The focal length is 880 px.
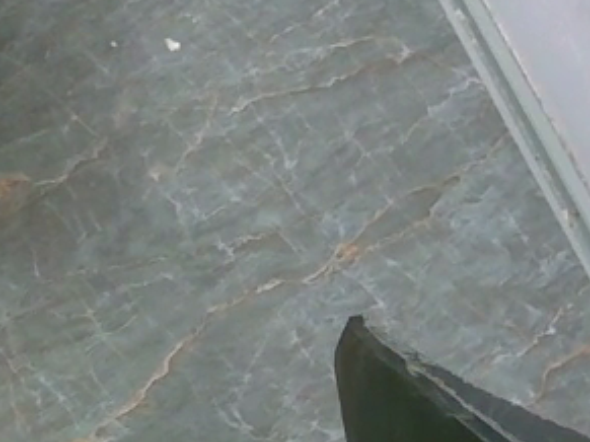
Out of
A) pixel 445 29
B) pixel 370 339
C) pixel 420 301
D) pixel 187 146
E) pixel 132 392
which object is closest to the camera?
pixel 370 339

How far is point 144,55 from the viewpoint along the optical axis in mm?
492

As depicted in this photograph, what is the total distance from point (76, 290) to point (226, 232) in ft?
0.27

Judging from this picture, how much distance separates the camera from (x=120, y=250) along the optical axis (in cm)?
43.6

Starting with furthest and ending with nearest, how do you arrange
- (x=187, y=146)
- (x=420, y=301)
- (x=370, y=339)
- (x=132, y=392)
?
(x=187, y=146) > (x=420, y=301) > (x=132, y=392) > (x=370, y=339)

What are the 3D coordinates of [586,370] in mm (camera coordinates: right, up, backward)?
(126, -67, -423)

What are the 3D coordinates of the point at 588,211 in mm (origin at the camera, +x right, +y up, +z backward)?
(143, 4, -481)

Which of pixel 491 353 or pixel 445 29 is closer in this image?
pixel 491 353

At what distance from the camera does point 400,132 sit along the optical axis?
476mm

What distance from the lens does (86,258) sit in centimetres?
43.3

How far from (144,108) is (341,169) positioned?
0.362 ft

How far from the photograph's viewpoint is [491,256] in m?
0.45

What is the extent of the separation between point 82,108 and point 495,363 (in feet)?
0.81

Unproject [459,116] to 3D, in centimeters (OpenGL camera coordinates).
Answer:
(8.1, 5.4, -48.3)

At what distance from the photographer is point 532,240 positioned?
45.2cm

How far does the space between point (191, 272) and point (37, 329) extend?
0.08 meters

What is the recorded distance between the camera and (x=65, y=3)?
508 millimetres

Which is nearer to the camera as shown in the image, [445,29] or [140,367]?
[140,367]

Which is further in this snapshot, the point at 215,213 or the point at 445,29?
the point at 445,29

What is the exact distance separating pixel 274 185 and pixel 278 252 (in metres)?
0.04

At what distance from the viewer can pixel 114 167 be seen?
1.503 feet

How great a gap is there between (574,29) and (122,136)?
240mm

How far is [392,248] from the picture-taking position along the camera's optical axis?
0.45 meters
